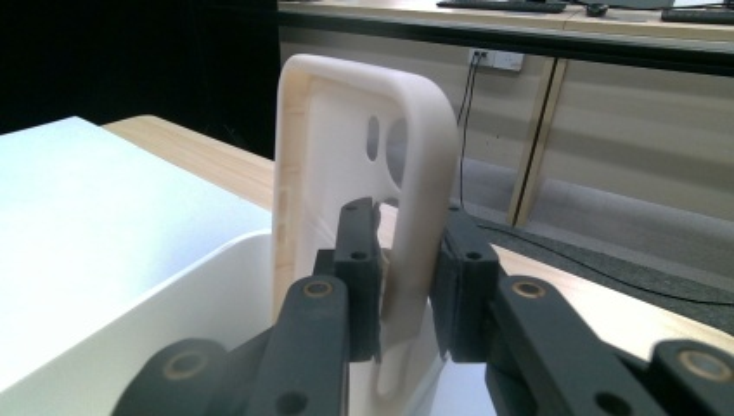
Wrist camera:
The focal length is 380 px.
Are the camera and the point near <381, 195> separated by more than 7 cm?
yes

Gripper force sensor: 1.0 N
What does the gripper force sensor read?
The gripper force sensor reads 1.0 N.

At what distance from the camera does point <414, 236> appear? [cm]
8 cm

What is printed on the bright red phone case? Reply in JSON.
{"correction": "The phone case is off-white, not bright red.", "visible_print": null}

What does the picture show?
A dark two-fingered gripper holds a pale phone case over a white container on a table.

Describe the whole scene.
A dark gripper is pinching an off-white phone case upright above a white open container. The container sits on a light wood table with a pale sheet or board to the left. Behind it are a desk with panels underneath, a wall socket with cables, and a grey floor.

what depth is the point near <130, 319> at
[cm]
11 cm

